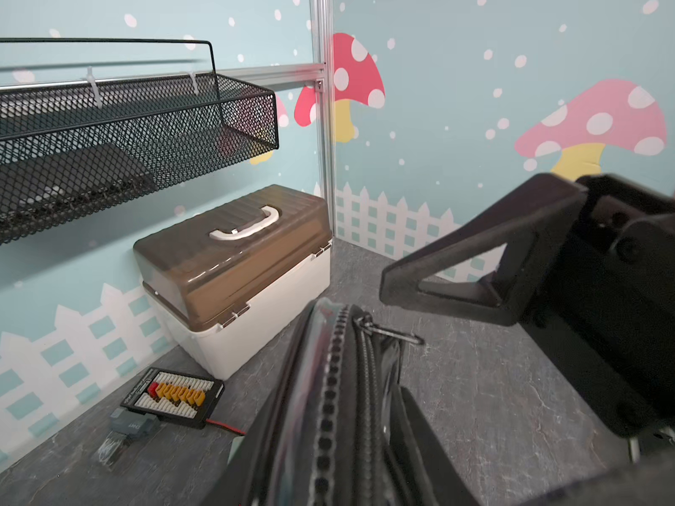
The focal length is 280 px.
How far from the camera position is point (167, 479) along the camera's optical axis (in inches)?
15.35

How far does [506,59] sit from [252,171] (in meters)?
0.54

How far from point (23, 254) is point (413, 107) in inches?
28.10

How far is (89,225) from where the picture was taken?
17.16 inches

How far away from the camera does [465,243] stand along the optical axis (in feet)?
0.32

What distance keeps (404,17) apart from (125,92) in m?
0.52

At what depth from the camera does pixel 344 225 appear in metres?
0.91

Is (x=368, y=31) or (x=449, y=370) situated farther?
(x=368, y=31)

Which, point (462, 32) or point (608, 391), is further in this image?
point (462, 32)

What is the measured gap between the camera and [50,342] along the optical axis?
1.443 ft

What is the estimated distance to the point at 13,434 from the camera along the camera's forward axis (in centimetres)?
43.7

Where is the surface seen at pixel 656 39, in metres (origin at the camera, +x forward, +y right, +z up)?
(0.387, 0.448, 0.281)

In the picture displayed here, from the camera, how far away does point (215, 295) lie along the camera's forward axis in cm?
42.5

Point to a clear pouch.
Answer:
(324, 394)

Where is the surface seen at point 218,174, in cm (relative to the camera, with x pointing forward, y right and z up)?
(58.1, -24.5, 15.2)

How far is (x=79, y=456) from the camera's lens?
0.41 metres

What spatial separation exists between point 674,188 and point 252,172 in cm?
75.6

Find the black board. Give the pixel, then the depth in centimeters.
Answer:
[176, 396], 46.0 centimeters

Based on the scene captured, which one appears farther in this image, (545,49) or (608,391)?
(545,49)
